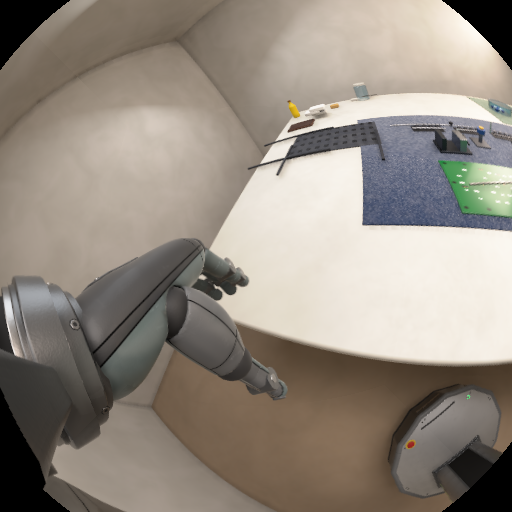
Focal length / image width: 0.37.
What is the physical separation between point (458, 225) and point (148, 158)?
6.583 ft

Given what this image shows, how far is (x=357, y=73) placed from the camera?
1.120 meters

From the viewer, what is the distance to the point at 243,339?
134.3cm

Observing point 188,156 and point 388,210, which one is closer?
point 388,210

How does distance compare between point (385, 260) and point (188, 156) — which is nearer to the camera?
point (385, 260)

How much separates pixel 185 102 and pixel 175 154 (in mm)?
710

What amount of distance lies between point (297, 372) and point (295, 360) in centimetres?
8.2

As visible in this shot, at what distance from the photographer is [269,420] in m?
0.884

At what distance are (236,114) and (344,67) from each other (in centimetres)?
156.8

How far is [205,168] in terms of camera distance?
73.59 inches

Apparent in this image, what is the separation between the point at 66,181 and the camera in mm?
817

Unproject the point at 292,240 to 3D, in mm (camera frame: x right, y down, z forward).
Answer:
(123, -52, 634)

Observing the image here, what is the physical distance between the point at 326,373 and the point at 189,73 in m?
3.204

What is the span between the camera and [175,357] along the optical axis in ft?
5.132

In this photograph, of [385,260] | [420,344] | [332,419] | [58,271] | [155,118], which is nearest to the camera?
[420,344]

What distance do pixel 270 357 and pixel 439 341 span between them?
3.555 feet

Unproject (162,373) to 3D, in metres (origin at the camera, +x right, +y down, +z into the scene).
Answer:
(-0.937, 1.177, 1.497)

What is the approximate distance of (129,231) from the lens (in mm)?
1301

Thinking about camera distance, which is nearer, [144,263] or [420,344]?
[144,263]

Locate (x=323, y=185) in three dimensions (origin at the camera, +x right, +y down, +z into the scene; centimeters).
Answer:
(27.6, -28.9, 71.1)

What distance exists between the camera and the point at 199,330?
0.081 meters

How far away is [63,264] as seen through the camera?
0.863 m

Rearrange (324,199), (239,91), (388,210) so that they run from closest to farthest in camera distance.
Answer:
(388,210), (324,199), (239,91)
